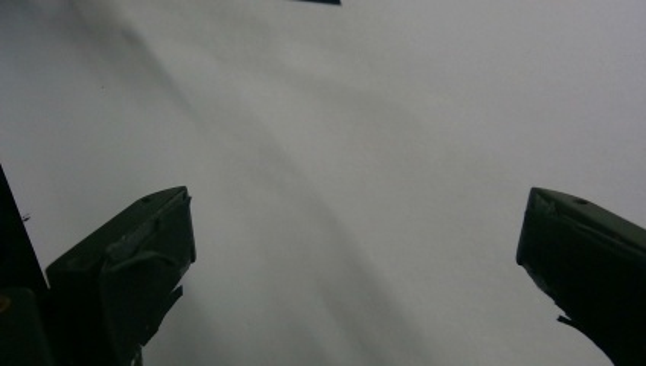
(1) Let me know the depth of the spot at [610, 34]. I need it in inches.
Solution: It's about 9.4 inches away.
(2) How far does the camera sit from the spot at [108, 150]? I need it in inches.
Solution: 6.8 inches, roughly.
(3) Let me check the distance from the spot at [502, 116] to the spot at [610, 34]. I need it in inches.
Solution: That's roughly 4.8 inches.
(4) Camera distance of the spot at [502, 116]? I need it in inches.
Solution: The spot at [502, 116] sits about 8.0 inches away.
